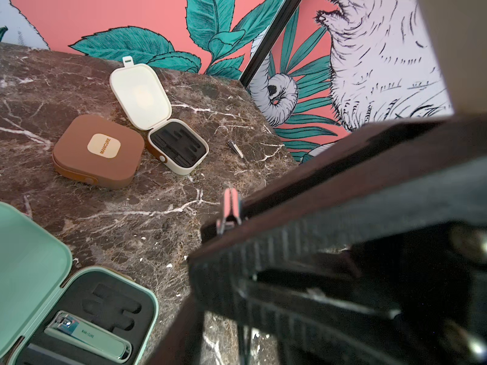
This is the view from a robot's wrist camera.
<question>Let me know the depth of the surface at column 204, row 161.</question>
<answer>45.7 centimeters.</answer>
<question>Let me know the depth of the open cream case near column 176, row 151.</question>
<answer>41.0 centimeters.</answer>
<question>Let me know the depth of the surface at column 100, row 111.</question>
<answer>37.4 centimeters.</answer>
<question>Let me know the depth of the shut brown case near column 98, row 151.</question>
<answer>30.6 centimeters.</answer>
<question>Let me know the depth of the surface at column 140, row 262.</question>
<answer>28.9 centimeters.</answer>
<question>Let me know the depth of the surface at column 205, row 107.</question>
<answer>56.1 centimeters.</answer>
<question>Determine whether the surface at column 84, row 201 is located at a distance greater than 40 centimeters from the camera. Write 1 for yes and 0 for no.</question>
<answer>0</answer>
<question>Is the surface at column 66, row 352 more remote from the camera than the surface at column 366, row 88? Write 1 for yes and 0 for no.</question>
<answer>0</answer>
